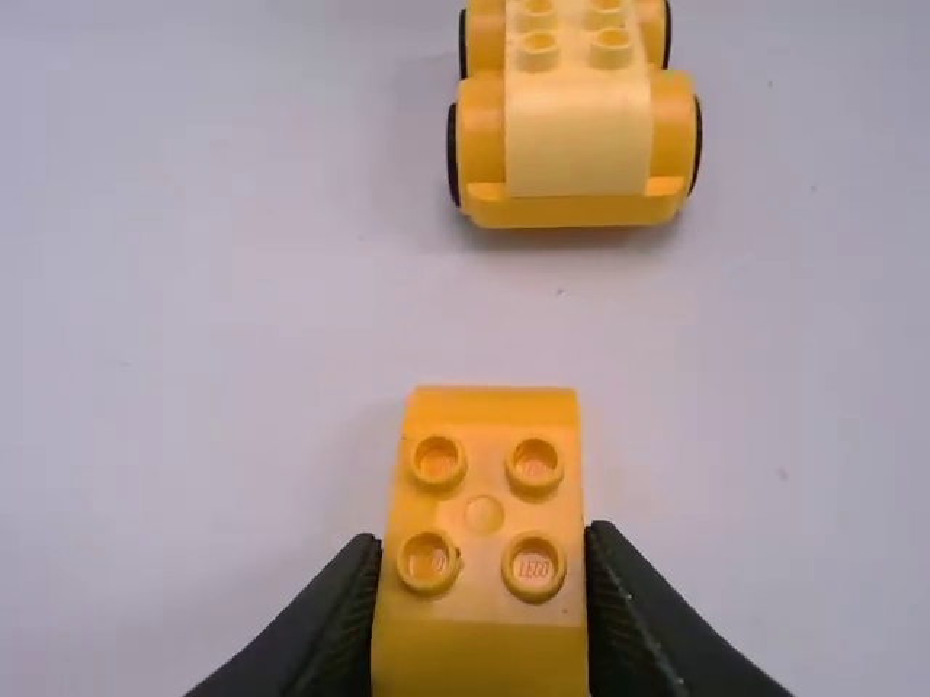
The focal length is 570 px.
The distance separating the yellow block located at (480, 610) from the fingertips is 1.4 cm.
